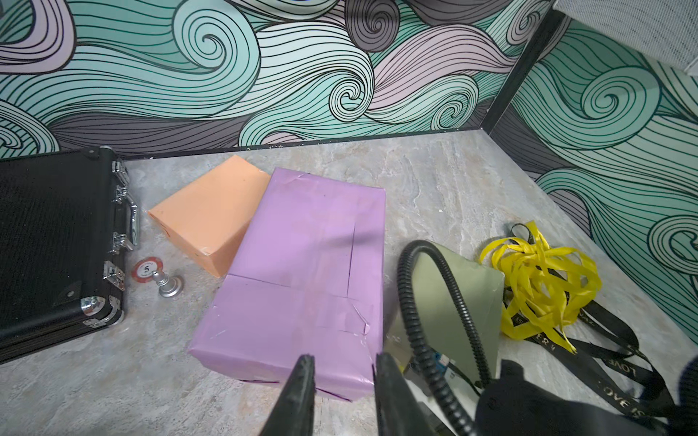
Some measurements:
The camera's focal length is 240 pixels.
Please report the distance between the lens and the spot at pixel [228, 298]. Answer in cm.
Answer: 23.5 cm
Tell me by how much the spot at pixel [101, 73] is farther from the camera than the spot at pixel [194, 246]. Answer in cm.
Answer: 8.2 cm
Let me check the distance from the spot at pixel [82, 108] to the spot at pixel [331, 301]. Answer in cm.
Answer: 57.2 cm
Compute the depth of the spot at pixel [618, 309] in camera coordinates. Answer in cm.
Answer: 45.2 cm
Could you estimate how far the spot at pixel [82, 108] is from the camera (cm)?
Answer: 44.5 cm
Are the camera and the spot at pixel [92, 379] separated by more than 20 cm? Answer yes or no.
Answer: Yes
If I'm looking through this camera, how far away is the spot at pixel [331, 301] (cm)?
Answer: 24.8 cm
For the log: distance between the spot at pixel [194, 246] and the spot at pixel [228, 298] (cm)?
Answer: 14.5 cm
